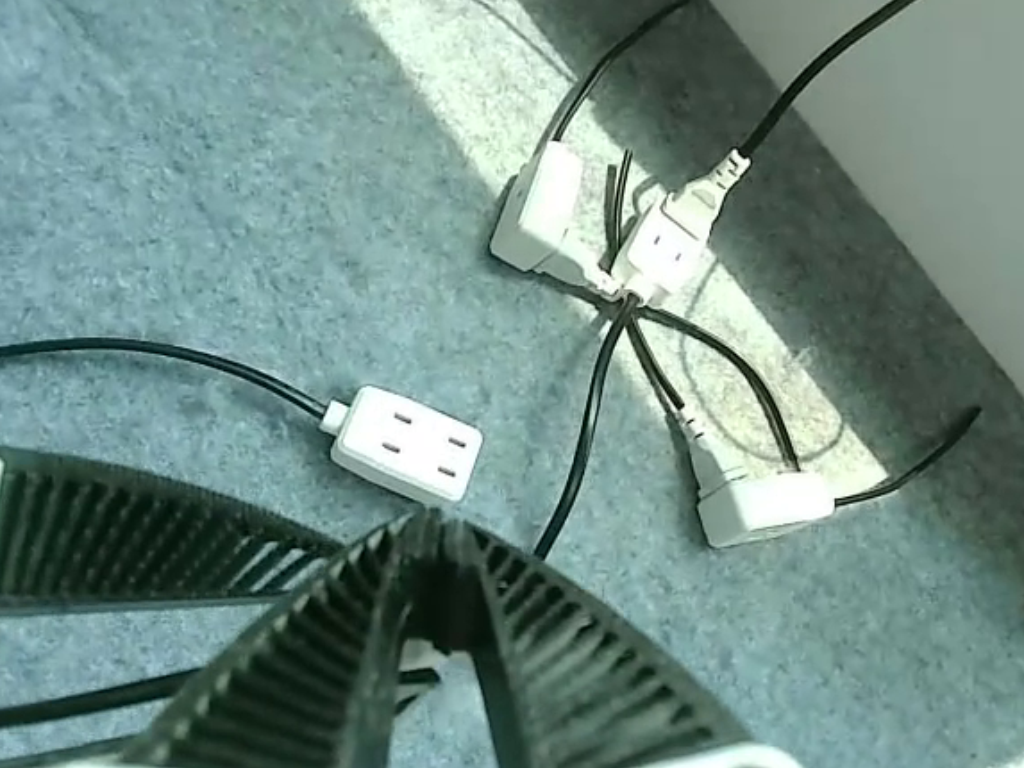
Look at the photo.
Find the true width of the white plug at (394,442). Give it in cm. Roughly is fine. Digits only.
3
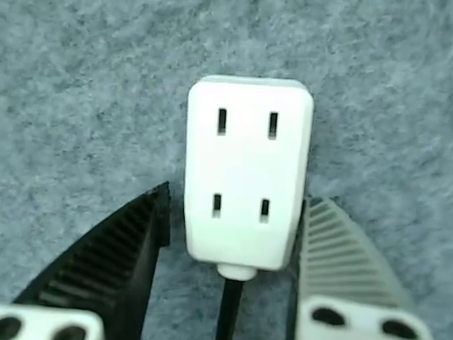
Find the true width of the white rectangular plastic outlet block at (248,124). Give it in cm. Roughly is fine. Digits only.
3
